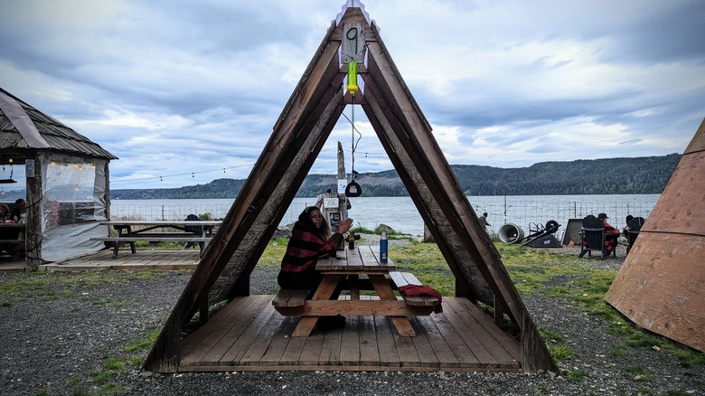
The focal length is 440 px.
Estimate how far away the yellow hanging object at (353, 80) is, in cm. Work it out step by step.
Opposite edges: (351, 61), (353, 95)
Actual size ≈ 27.6 cm
Apparent size = √((353 − 351)² + (95 − 61)²) = 34 px
Depth = focal length × actual size / apparent size = 440 × 27.6 / 34 = 357.2 cm
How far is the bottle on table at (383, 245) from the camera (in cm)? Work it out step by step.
Opposite edges: (383, 231), (383, 262)
Actual size ≈ 34.0 cm
Apparent size = 262 − 231 = 31 px
Depth = focal length × actual size / apparent size = 440 × 34.0 / 31 = 482.6 cm
